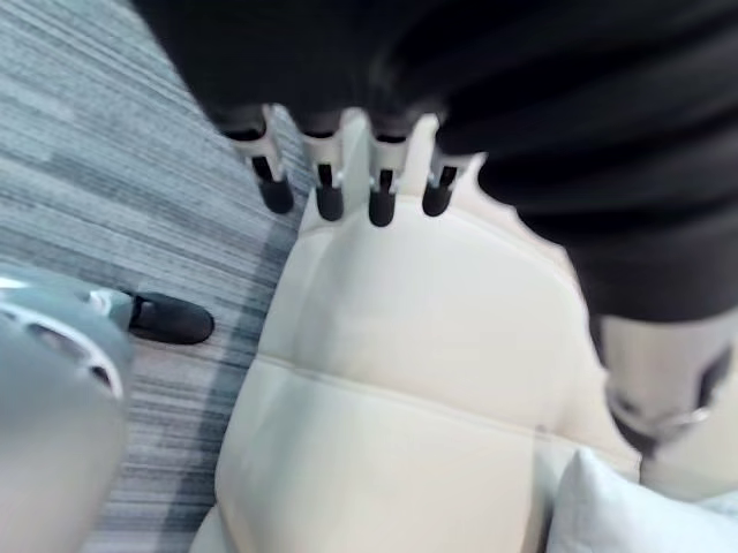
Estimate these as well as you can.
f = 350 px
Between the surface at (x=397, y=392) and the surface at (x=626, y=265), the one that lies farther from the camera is the surface at (x=397, y=392).
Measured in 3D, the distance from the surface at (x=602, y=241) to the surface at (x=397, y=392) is 238 millimeters.
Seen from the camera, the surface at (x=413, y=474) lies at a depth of 300 millimeters.
